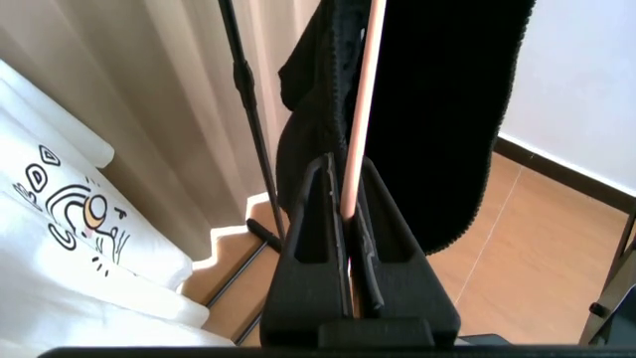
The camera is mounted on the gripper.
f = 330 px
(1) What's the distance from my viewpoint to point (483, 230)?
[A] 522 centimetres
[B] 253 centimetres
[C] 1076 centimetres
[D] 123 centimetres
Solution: D
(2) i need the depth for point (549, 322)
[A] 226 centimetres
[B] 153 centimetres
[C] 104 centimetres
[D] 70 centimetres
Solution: C
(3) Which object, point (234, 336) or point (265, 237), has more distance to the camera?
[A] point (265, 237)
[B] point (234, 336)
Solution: A
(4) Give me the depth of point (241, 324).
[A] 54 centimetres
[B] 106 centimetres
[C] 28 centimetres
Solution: B
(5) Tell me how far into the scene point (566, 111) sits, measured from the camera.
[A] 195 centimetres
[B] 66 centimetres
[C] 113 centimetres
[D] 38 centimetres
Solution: C
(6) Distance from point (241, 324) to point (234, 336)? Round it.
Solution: 4 centimetres
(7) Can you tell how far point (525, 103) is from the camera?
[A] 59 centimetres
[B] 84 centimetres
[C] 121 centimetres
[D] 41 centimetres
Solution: C
